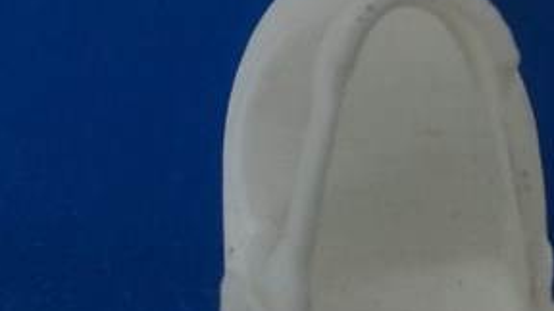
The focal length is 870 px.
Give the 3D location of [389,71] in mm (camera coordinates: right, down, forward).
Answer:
(18, -13, 139)

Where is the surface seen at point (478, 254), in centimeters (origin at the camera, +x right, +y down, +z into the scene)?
(2.9, 1.4, 12.1)

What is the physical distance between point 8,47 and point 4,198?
0.100ft

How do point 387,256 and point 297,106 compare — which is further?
point 297,106

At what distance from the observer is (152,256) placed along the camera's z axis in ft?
0.584

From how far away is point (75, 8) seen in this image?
0.179 meters

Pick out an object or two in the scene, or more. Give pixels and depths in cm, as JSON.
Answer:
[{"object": "shoe", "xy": [393, 262], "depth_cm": 12.0}]

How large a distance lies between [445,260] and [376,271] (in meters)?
0.010

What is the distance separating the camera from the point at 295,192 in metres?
0.133

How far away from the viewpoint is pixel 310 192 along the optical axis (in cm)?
12.9

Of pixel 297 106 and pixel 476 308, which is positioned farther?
pixel 297 106

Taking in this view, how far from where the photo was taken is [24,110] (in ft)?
0.588

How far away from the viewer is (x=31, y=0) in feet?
0.588

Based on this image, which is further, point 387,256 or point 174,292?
point 174,292

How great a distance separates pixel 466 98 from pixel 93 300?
8.8 cm

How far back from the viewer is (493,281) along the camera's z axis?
0.389 ft

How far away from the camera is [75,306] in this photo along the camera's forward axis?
179 millimetres

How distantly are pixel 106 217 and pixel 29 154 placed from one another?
20 millimetres
